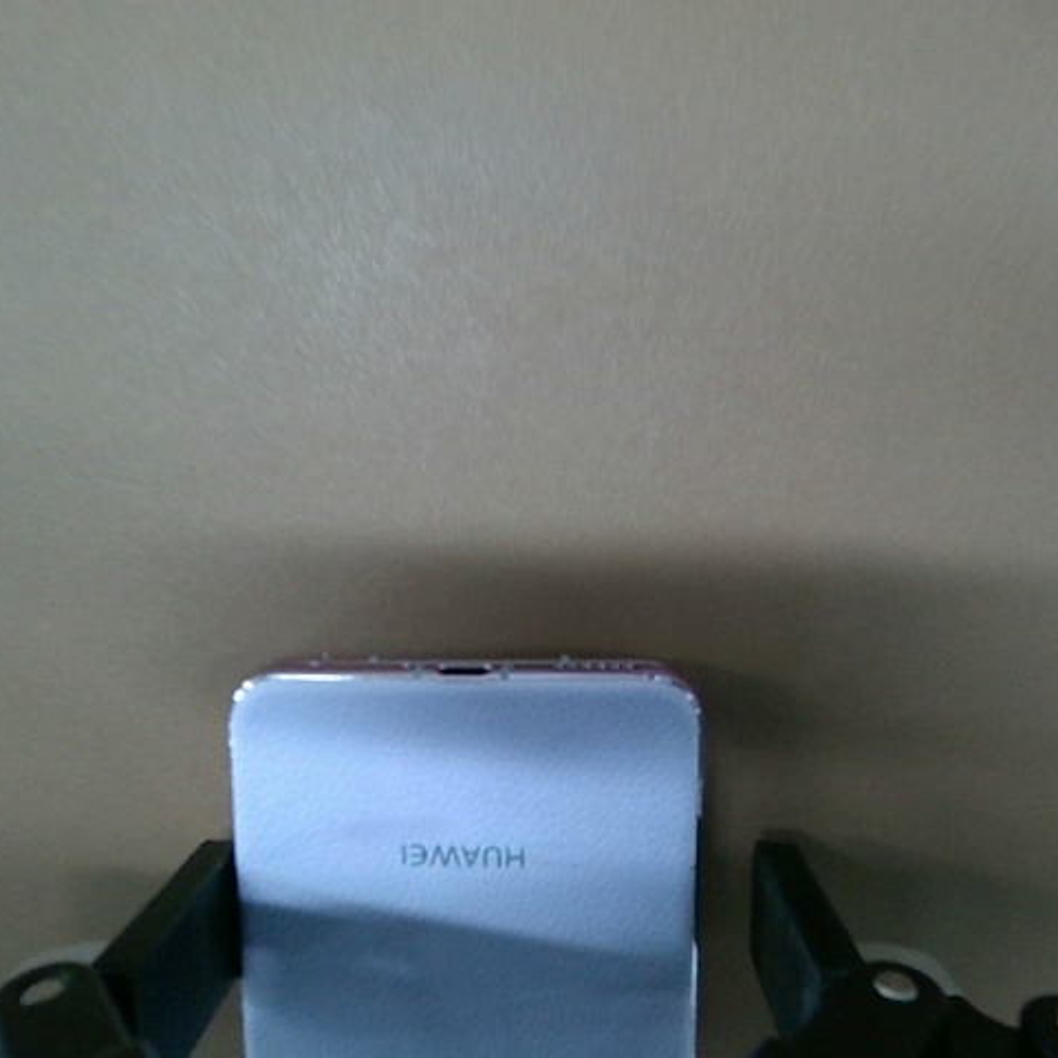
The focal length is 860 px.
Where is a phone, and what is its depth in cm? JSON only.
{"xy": [463, 860], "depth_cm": 13.4}
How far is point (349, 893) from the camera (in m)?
0.136
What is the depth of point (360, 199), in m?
0.139
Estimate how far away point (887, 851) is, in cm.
15.1
